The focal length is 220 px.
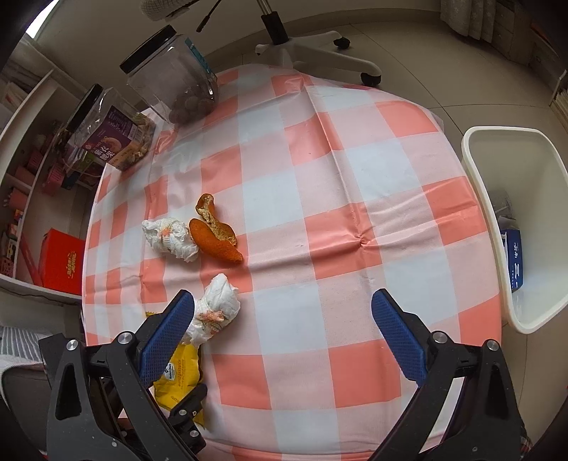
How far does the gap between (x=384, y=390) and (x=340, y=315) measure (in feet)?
0.254

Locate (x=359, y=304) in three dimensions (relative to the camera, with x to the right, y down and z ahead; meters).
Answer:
(0.058, 0.056, 0.155)

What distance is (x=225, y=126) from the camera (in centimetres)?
26.2

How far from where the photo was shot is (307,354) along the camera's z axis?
6.14 inches

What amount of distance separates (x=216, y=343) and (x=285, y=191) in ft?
0.528

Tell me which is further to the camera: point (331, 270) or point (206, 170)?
point (206, 170)

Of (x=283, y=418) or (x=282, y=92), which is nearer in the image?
(x=283, y=418)

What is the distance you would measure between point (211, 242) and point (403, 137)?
0.214 metres

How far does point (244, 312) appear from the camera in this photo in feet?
0.602

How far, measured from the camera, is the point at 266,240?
196 millimetres

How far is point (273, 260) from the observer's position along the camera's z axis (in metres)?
0.188

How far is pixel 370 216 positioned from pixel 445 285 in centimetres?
8.6

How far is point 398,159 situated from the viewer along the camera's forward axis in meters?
0.177

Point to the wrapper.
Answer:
(178, 376)

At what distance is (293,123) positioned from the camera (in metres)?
0.225

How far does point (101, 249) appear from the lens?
29.7 cm

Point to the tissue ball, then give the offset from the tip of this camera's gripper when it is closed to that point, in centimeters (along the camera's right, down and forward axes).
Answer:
(217,309), offset (-5.6, 2.7, 3.7)

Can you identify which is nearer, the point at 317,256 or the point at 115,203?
the point at 317,256

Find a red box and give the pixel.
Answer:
(64,262)

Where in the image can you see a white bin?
[486,199]

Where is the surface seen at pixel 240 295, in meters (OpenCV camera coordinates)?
(-0.040, 0.058, 0.190)
